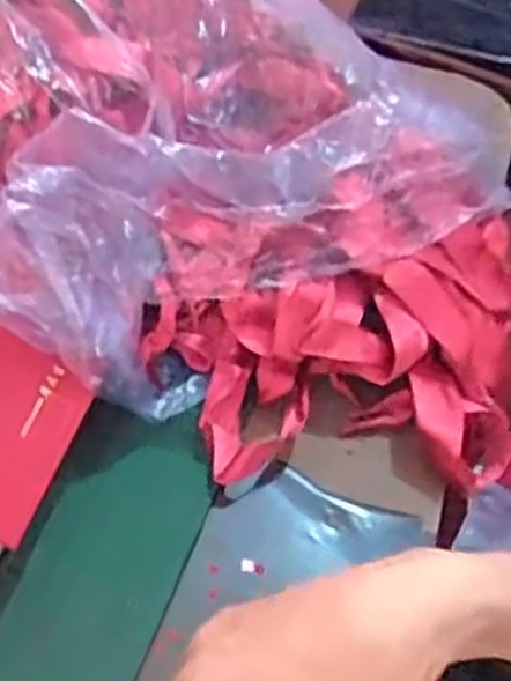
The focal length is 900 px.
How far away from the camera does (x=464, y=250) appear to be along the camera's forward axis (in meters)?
0.51

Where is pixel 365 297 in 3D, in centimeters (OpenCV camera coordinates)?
(5.7, -2.2, 48.6)

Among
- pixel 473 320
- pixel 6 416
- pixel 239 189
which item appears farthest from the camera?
pixel 473 320

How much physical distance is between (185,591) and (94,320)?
137 mm

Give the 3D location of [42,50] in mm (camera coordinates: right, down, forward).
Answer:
(-101, -136, 421)

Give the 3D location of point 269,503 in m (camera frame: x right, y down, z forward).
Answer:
(0.007, 0.084, 0.462)

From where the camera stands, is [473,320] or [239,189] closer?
[239,189]

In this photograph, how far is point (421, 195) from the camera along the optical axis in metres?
0.47

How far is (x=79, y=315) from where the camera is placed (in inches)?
16.78

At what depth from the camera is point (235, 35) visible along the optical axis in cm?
46.1

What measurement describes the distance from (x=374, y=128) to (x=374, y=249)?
0.06m

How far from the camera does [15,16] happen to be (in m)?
0.42

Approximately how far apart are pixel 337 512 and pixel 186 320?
0.13 metres

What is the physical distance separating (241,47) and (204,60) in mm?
21

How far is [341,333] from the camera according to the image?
1.546 ft

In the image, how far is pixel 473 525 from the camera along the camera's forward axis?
2.210ft

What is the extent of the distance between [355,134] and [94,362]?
6.64 inches

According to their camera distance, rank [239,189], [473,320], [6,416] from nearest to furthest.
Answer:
[6,416] < [239,189] < [473,320]

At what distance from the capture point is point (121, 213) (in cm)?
42.8

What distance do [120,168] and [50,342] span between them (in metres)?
0.09

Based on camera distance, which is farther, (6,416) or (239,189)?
(239,189)

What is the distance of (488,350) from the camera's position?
509 millimetres
